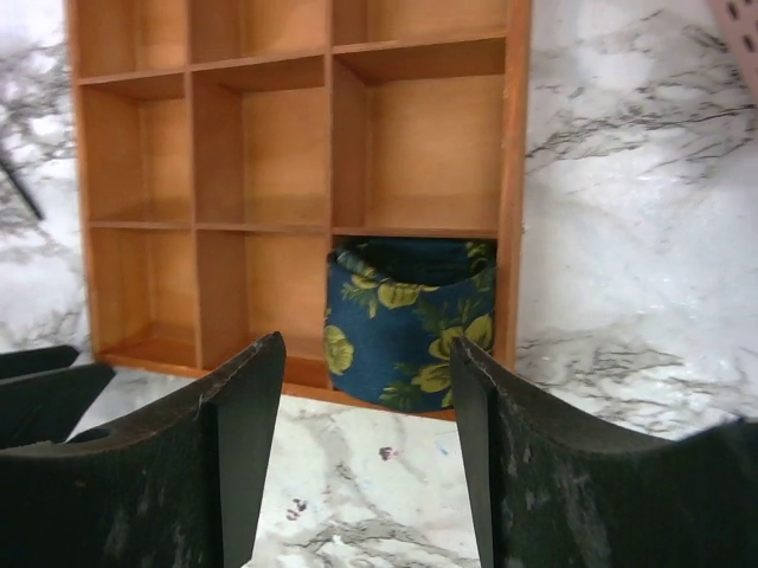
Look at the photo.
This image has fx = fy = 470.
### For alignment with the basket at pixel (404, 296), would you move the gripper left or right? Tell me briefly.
Right, judging by the image.

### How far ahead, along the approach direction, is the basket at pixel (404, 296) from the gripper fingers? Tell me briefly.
Around 3.2 cm to go.

